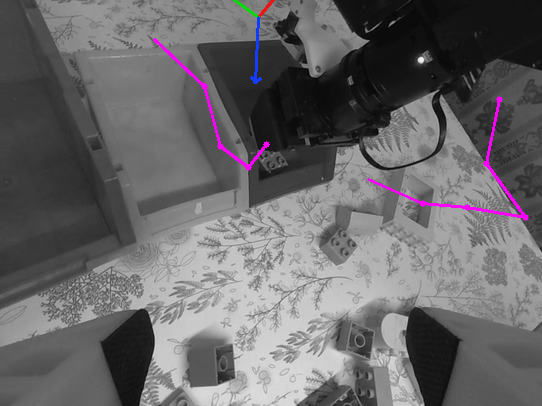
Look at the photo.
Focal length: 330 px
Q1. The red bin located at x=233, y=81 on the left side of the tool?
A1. yes

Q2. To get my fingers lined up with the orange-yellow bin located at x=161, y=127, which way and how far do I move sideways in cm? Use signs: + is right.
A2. -13.4

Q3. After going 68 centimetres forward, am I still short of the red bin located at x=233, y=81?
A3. no

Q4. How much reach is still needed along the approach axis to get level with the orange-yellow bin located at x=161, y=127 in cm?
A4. 31.4

